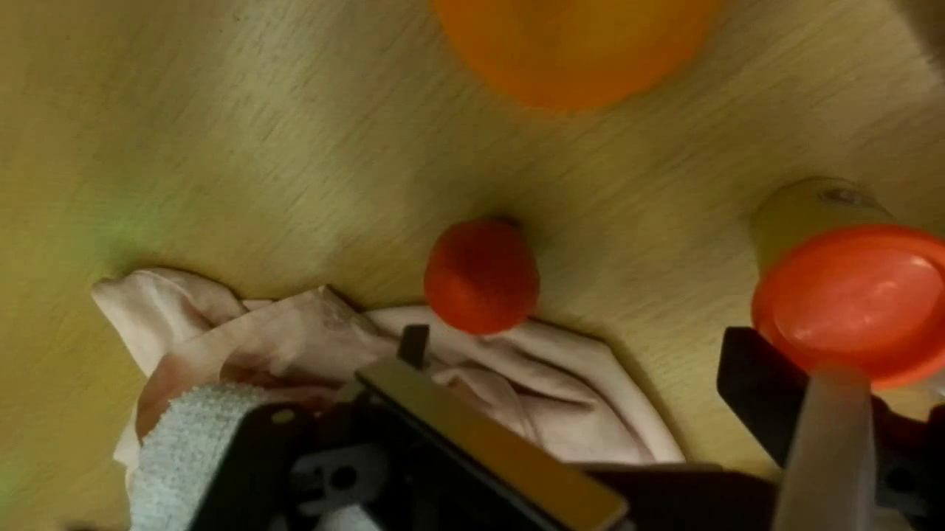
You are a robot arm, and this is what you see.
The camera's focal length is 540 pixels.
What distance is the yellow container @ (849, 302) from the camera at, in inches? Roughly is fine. 6 in
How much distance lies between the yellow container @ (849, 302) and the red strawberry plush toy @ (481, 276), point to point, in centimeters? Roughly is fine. 11 cm
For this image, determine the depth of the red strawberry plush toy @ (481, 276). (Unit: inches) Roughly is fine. 7 in
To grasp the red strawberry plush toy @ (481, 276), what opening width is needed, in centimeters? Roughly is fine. 4 cm
